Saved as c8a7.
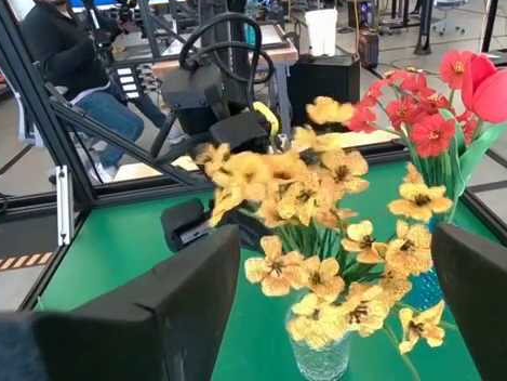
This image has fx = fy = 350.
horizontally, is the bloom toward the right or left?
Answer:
Right.
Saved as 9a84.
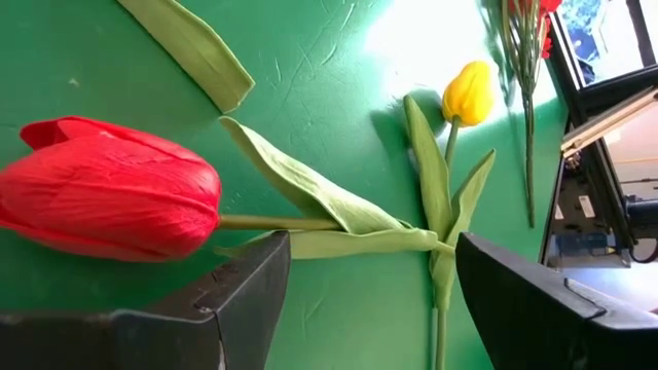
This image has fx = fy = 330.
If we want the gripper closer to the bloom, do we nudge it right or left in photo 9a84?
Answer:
Left.
